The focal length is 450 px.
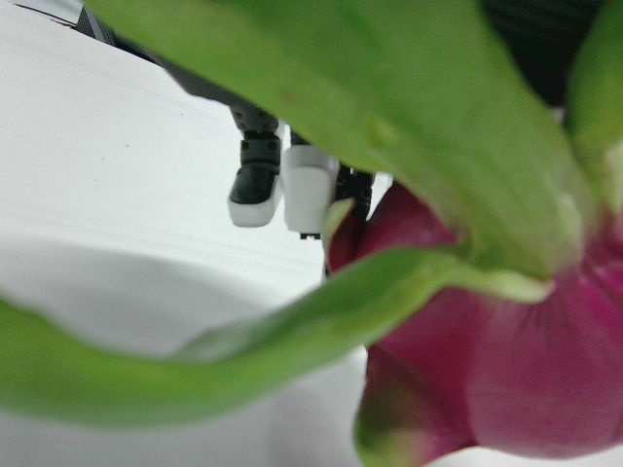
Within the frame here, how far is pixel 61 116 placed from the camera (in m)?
0.317

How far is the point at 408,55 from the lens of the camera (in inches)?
2.65

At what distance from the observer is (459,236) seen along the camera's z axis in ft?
0.292

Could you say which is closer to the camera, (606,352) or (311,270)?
(606,352)

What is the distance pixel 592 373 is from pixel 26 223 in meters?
0.226

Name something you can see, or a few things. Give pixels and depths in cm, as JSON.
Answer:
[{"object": "fruit", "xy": [507, 341], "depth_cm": 9.4}]

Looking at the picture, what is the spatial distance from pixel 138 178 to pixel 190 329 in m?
0.137

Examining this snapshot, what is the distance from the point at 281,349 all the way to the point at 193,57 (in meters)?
0.062

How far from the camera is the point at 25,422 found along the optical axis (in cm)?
13.6

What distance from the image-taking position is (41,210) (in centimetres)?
22.2

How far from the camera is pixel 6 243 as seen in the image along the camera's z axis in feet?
0.630

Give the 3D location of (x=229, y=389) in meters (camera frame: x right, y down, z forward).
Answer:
(-0.020, 0.037, 0.105)

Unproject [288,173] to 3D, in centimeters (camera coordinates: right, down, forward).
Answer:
(-0.7, -1.7, 13.5)

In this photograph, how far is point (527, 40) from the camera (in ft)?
0.214

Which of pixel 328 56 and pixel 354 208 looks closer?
pixel 328 56

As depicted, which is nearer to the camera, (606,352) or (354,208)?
(606,352)

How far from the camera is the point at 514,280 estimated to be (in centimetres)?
8.6

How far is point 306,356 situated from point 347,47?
63 mm
